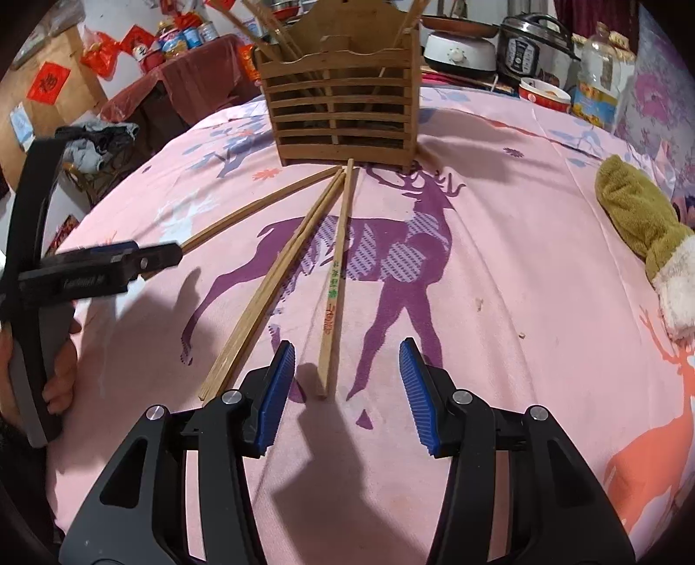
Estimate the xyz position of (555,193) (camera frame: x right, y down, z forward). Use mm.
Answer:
(202, -83, 192)

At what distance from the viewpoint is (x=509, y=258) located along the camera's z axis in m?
0.151

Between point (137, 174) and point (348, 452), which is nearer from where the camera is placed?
point (348, 452)

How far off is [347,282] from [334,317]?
2.5 centimetres

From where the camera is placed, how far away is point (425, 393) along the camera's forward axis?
0.249 feet

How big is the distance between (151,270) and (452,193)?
0.230 metres

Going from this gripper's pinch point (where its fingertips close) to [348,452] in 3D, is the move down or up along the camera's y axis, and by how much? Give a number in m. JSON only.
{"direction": "down", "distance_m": 0.041}

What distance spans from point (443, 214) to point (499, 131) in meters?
0.227

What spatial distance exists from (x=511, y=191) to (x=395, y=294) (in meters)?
0.155

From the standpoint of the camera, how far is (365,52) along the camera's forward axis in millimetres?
194

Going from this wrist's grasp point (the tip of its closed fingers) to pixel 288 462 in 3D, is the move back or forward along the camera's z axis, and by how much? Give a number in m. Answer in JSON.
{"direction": "back", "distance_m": 0.030}

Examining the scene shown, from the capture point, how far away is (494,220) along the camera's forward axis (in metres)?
0.172

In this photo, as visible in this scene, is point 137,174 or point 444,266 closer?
point 444,266

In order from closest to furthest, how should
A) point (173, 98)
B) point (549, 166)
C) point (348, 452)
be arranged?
point (348, 452) < point (549, 166) < point (173, 98)

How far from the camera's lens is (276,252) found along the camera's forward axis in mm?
180

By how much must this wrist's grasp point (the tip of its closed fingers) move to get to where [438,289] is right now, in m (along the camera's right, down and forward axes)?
(0.051, -0.030, 0.017)

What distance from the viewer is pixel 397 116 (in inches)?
7.60

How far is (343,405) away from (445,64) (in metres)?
0.833

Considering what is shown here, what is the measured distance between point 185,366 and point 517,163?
34.5cm

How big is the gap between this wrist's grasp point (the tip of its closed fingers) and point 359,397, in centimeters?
2.3

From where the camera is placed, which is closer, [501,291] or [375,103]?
[501,291]

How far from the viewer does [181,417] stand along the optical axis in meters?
0.064

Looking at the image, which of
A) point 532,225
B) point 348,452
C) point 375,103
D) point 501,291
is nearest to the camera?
point 348,452

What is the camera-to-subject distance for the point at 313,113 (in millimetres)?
213

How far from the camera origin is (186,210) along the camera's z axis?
0.235 metres

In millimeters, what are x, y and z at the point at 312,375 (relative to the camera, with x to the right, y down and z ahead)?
(-17, 48, 126)

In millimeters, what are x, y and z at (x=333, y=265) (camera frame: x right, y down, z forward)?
(-9, -8, 166)
